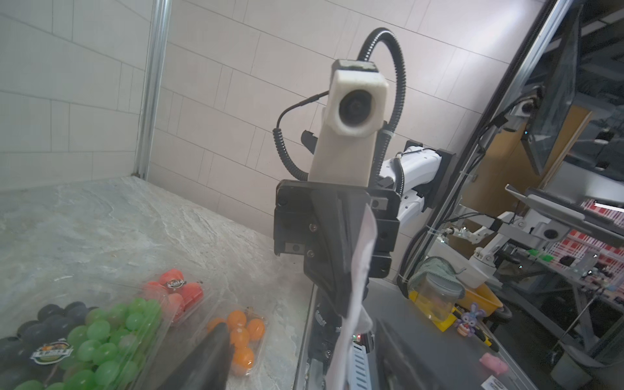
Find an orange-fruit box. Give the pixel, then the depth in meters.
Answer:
[241,337], 0.329 meters

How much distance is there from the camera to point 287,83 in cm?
64.5

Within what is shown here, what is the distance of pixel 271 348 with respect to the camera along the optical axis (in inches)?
14.56

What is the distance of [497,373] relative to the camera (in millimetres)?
501

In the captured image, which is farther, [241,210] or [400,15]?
[241,210]

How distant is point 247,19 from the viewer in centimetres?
61.7

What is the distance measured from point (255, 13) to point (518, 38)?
66.8 cm

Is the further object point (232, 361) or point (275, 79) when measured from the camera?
point (275, 79)

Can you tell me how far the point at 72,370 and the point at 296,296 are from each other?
37.2cm

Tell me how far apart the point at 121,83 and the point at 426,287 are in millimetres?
1026

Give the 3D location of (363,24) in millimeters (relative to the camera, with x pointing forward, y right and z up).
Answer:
(573, 159, 443)

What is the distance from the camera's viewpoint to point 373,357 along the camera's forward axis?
42.2 cm

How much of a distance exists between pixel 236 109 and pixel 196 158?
0.217m

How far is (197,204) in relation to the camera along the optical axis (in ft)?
2.379

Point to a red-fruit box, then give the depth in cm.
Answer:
[175, 287], 35.8 cm

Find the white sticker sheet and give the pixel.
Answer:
[361,263]

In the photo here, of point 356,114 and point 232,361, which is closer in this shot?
point 356,114

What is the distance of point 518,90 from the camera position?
1.706ft

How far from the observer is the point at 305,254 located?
0.164 metres

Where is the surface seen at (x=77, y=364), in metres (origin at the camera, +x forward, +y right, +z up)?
(0.199, -0.208, -0.138)
